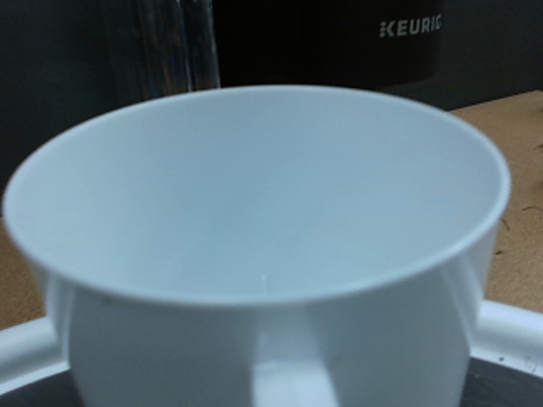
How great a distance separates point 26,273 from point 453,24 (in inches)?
28.60

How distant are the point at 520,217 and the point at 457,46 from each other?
40.7cm

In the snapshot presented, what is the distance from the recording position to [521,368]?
0.15 m

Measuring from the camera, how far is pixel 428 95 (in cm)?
91.1

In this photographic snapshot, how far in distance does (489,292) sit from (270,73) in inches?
10.77

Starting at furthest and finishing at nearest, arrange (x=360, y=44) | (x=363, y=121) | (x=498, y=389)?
(x=360, y=44) > (x=498, y=389) > (x=363, y=121)

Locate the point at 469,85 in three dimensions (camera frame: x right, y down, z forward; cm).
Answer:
(34.4, -21.4, 95.1)

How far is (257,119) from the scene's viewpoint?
11.6 centimetres

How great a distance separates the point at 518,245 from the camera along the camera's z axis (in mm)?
539

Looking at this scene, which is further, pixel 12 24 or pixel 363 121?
pixel 12 24

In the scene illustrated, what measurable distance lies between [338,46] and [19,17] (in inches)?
15.76

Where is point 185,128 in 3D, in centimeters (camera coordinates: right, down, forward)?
(-2.0, -1.6, 11.2)

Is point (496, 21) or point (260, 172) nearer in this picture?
point (260, 172)

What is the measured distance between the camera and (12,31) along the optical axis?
57.3cm

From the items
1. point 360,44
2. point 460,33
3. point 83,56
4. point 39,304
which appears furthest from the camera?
point 460,33

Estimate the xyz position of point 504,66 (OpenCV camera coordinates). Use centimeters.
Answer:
(41.9, -25.4, 97.7)

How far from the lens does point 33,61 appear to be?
1.949 ft

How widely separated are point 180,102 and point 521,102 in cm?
101.6

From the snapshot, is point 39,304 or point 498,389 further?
point 39,304

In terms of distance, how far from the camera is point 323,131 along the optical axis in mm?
116

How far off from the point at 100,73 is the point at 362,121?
592mm

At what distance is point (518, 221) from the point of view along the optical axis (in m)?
0.58

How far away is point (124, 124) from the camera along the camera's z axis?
0.337 ft
